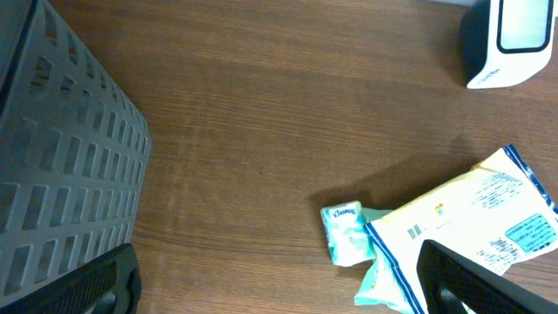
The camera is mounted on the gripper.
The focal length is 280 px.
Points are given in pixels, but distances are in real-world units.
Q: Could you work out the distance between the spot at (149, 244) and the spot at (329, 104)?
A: Around 12.5 in
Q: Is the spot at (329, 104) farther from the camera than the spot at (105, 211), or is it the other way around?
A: The spot at (329, 104)
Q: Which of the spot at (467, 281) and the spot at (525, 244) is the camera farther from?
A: The spot at (525, 244)
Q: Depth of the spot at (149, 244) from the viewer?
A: Around 14.8 in
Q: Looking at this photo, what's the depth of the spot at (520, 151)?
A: Around 16.6 in
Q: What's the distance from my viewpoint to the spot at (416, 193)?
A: Around 15.9 in
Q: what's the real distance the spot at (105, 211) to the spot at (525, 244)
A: Around 18.5 in
